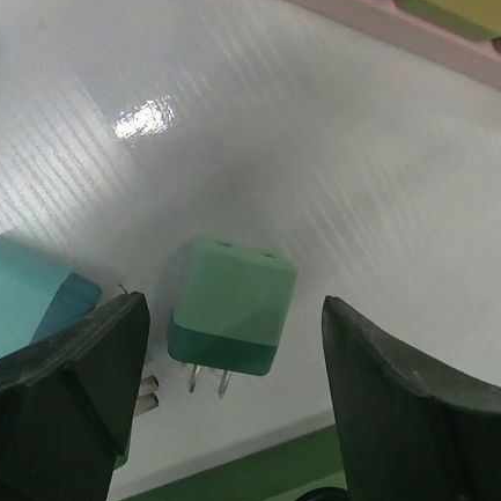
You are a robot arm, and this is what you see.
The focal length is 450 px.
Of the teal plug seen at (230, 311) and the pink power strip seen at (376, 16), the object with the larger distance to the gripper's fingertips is the pink power strip.
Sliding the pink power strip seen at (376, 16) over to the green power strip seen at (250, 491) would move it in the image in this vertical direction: down.
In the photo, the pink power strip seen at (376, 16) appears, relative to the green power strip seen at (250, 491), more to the right.
